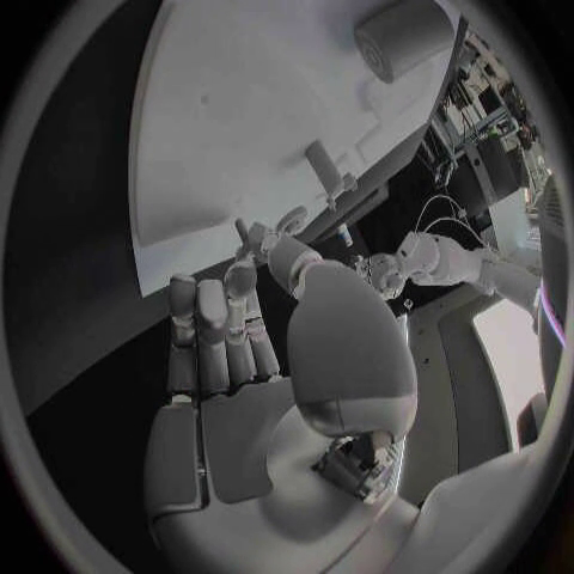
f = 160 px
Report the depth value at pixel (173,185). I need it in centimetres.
approx. 7.6 centimetres
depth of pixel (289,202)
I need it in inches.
approx. 8.7 inches
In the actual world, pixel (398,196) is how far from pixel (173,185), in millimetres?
approx. 3393 millimetres
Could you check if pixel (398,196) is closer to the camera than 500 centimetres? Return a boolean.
true
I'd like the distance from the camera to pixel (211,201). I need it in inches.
approx. 4.5 inches
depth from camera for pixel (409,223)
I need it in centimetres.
approx. 228.5 centimetres
